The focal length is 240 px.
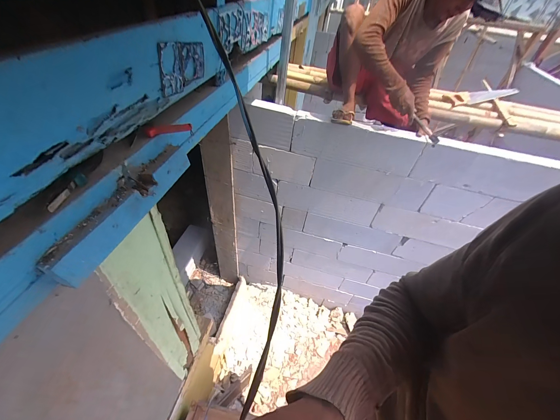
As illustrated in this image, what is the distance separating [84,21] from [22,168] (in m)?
0.40

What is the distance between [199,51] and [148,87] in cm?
19.3

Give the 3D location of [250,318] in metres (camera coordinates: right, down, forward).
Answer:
(-0.245, 0.888, 1.995)

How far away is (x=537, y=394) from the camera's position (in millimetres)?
163

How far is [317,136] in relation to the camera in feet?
3.82

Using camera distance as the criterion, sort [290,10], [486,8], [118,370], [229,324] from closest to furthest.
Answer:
1. [118,370]
2. [486,8]
3. [290,10]
4. [229,324]

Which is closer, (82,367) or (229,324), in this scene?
(82,367)

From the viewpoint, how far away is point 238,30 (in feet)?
2.37

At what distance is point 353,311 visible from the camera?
2165 mm

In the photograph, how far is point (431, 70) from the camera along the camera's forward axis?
1116mm

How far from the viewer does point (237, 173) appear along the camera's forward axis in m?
1.46

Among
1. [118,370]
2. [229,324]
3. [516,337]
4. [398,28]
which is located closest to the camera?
[516,337]

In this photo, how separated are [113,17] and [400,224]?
1433 millimetres

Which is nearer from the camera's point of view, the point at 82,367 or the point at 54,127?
the point at 54,127

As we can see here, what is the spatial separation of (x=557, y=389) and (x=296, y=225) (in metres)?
1.49

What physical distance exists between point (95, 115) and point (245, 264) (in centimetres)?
185.1

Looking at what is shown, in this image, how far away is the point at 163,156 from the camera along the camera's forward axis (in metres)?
0.52

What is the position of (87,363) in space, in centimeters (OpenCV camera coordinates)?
(-38.4, 30.6, 48.6)

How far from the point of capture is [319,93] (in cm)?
134.4

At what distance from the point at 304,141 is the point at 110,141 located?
0.94m

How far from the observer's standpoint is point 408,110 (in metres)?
0.91

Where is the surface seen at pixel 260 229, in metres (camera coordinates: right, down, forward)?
(-0.142, 0.144, 1.775)

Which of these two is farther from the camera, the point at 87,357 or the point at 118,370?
the point at 118,370
